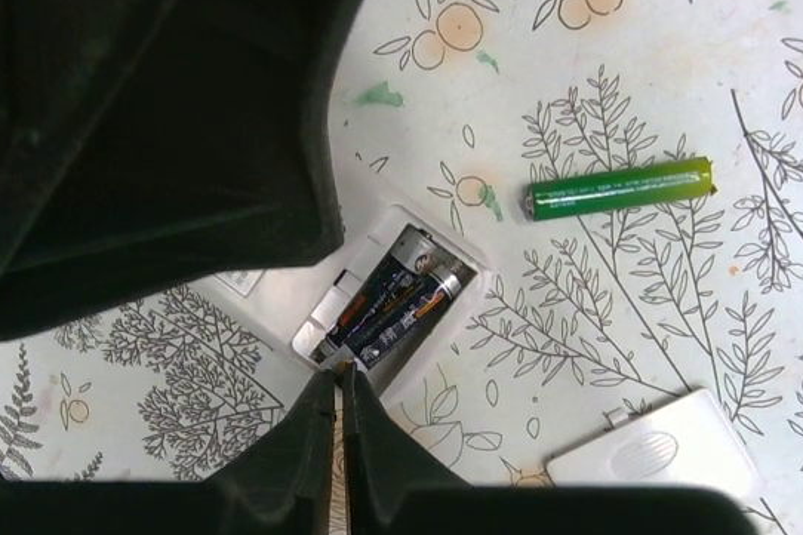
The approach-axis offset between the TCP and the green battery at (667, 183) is 3.4 cm.
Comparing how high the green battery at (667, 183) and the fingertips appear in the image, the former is higher.
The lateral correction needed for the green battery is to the right.
